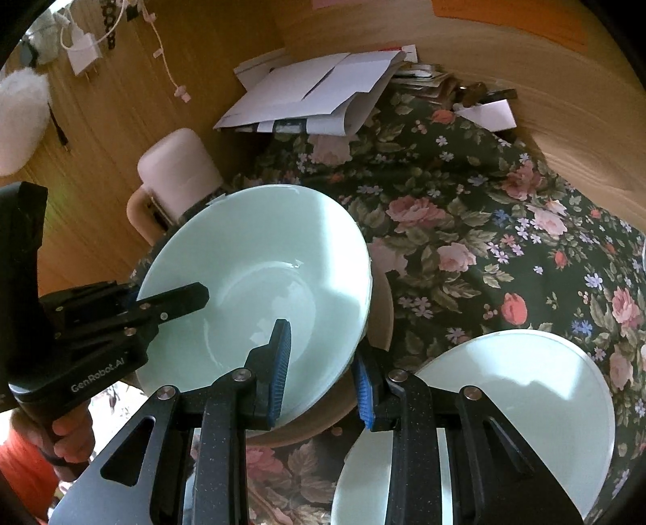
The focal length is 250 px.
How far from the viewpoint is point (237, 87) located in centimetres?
28.3

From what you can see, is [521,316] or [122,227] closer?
[521,316]

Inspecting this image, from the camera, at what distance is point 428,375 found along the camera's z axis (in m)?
0.12

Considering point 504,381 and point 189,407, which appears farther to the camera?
point 504,381

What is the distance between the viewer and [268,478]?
0.13m

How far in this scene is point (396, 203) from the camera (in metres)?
0.25

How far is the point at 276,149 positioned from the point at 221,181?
8.2 cm

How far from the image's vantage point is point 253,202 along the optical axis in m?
0.16

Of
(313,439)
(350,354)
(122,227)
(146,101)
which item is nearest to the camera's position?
(350,354)

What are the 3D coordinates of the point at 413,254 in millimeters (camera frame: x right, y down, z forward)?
(85, -11, 207)

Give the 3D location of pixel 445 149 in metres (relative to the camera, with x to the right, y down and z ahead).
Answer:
(0.132, -0.119, 0.208)

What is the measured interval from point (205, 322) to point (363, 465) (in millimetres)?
142

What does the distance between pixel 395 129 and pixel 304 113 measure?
96 mm

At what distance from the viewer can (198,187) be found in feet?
0.79

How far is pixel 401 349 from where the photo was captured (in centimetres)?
15.8

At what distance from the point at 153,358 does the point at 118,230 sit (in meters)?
0.22

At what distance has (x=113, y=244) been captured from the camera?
0.793ft

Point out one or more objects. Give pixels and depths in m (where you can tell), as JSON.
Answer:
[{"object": "dark floral cloth", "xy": [476, 225], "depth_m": 0.204}, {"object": "beige plate", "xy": [381, 306]}]
